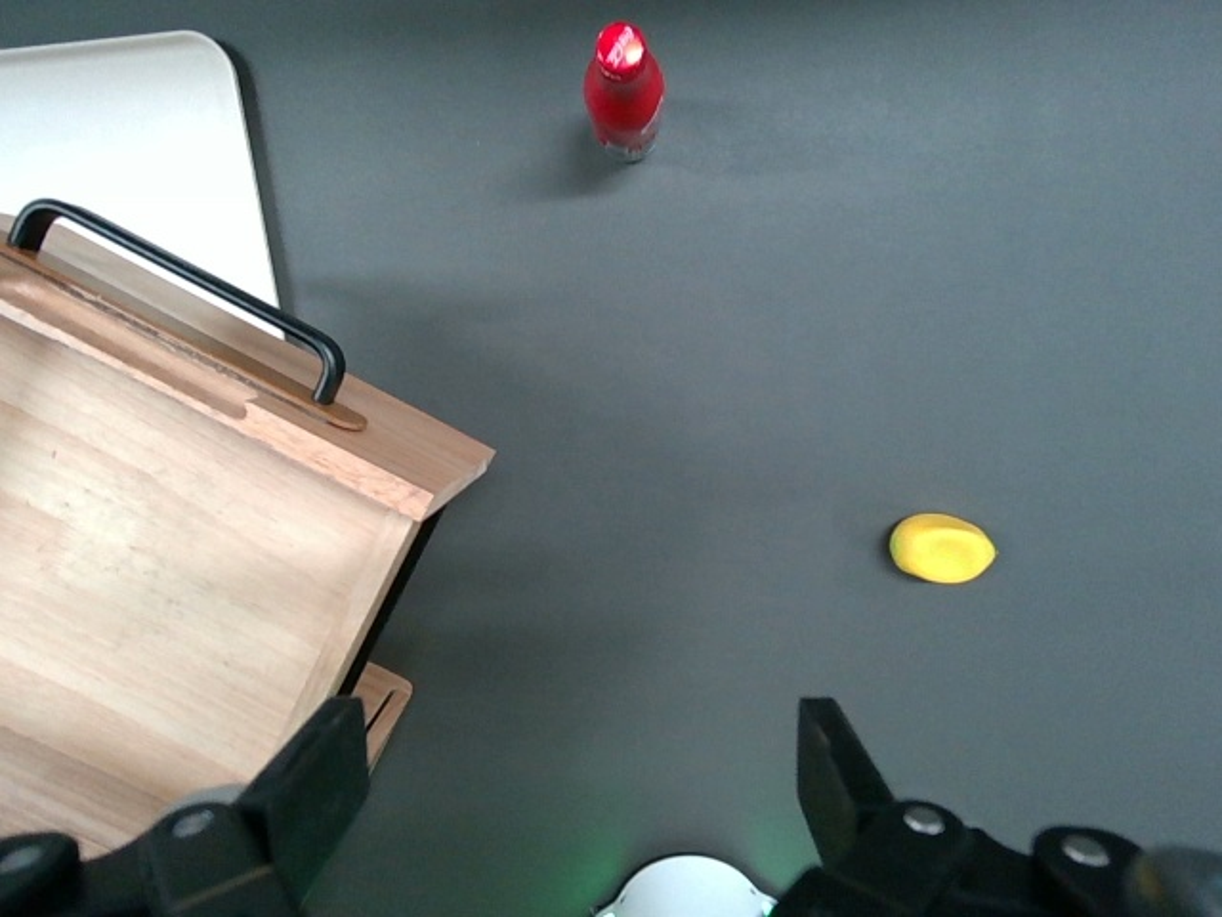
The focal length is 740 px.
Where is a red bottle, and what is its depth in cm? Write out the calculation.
Location: (625, 86)
Edge pixels: (585, 91), (663, 91)
Apparent span = 663 - 585 = 78 px
True span ≈ 4.9 cm
Depth = focal length * true span / apparent span = 740 * 4.9 / 78 = 46.5 cm
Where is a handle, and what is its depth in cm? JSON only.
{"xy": [35, 218], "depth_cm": 34.5}
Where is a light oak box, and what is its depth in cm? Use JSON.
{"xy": [205, 533], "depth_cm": 43.2}
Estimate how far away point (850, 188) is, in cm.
58.2
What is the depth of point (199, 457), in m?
0.424
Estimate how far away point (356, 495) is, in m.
0.426
